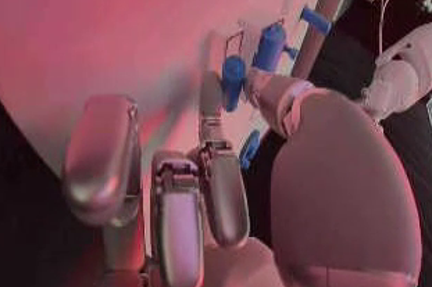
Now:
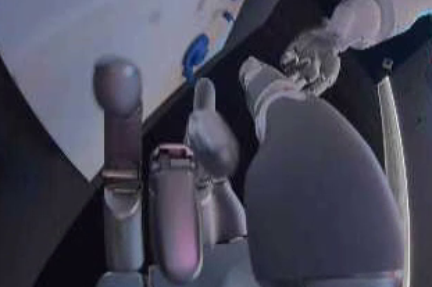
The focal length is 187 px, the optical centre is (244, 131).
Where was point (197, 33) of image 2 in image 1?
[251, 132]
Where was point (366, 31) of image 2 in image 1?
[404, 95]
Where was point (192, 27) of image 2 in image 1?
[247, 130]
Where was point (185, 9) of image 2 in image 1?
[240, 127]
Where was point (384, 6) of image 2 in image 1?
[418, 64]
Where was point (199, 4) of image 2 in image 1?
[250, 116]
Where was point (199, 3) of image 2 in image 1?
[250, 116]
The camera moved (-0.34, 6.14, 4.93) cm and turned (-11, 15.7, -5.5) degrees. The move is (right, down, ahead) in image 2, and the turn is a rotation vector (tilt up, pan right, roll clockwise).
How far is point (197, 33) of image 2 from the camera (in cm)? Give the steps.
In image 1: (251, 132)
Lens distortion: too large to triangulate
Estimated depth ≈ 29.1 cm
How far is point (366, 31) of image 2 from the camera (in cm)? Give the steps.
In image 1: (404, 95)
Lens distortion: too large to triangulate
Estimated depth ≈ 28.8 cm
